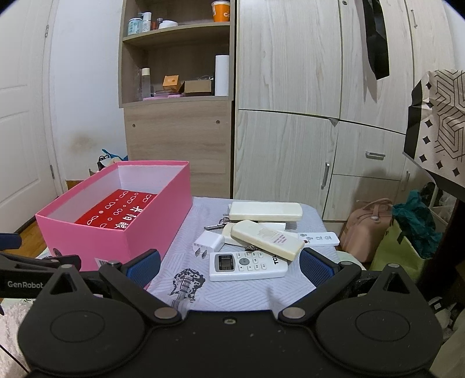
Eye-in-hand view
If the aim is to nudge the white plug so it ends up nearer the thin white remote seen at 320,239, should the gripper contact the white plug on its right or left side from the camera's perspective?
left
If a vertical line swept across the image from right to left, which would it hit last: the thin white remote seen at 320,239 or the white plug?
the white plug
